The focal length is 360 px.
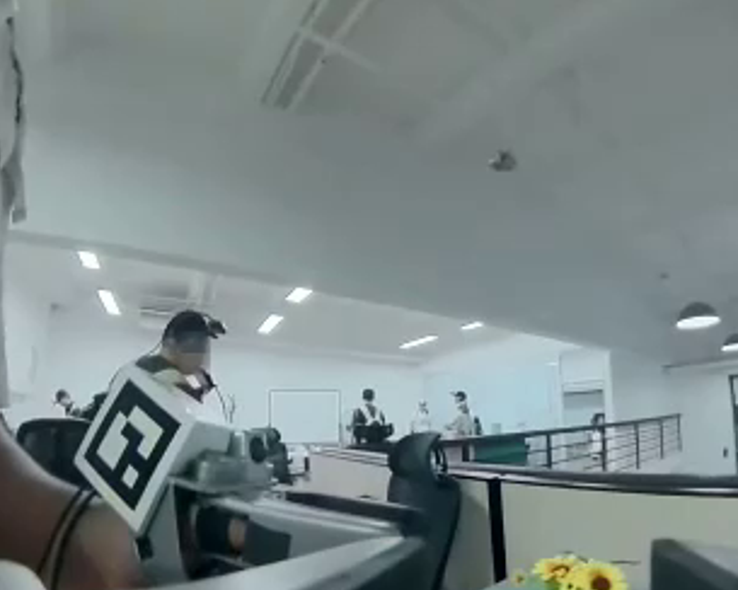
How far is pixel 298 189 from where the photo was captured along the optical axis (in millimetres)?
2876

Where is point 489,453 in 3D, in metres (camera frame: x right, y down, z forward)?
(1.095, 1.550, 3.203)

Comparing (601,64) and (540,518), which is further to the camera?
(601,64)

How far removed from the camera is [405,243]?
320.4 cm

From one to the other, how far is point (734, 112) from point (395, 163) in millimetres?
2976

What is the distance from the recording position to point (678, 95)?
205.5cm

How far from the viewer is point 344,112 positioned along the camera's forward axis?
3.05 meters

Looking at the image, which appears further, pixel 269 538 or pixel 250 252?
pixel 250 252

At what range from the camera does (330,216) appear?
9.708ft

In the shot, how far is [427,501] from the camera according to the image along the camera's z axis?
104.6cm

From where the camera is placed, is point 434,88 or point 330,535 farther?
point 434,88

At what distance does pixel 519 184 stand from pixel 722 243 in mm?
2983

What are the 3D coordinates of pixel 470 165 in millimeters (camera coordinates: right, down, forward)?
(917, -1297, 3482)

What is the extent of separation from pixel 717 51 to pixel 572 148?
1.50m

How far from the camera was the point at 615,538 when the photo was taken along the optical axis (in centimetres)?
60.4

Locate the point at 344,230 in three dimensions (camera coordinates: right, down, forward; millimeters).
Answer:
(-195, -494, 2994)

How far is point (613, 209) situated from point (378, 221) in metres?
2.64

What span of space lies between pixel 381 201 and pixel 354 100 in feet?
2.74

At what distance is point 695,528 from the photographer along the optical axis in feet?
1.46

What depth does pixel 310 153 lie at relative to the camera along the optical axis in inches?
115.41

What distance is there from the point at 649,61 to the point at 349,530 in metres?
3.22

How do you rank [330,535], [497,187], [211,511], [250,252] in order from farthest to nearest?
[497,187] > [250,252] > [211,511] > [330,535]

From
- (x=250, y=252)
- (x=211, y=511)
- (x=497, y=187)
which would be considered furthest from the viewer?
(x=497, y=187)
